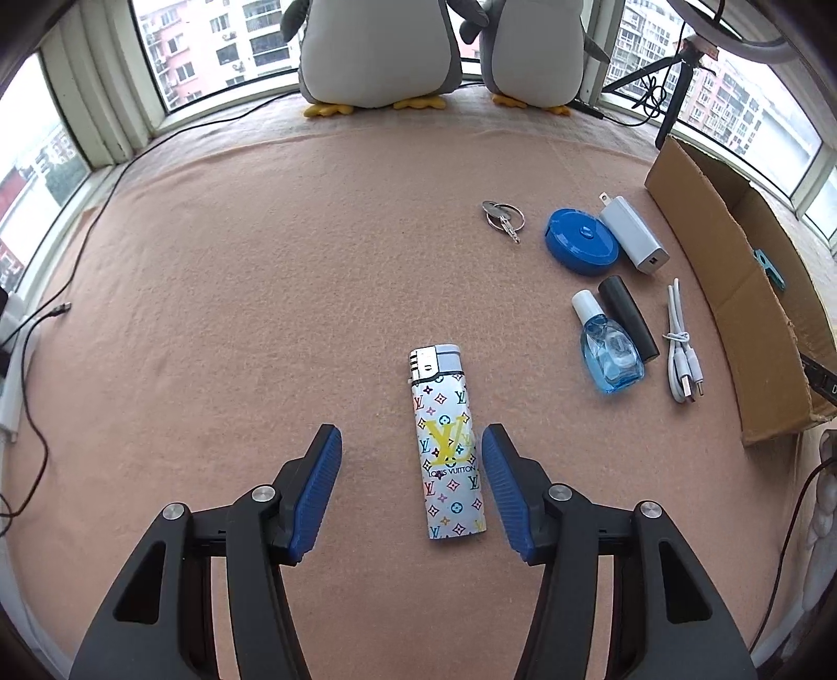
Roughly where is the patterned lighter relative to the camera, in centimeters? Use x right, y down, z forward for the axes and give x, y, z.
(1.1, 1.8, 12.8)
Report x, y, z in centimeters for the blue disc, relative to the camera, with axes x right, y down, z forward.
(9.8, -6.1, 16.3)
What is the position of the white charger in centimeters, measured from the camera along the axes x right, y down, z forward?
(13.1, -8.1, 16.0)
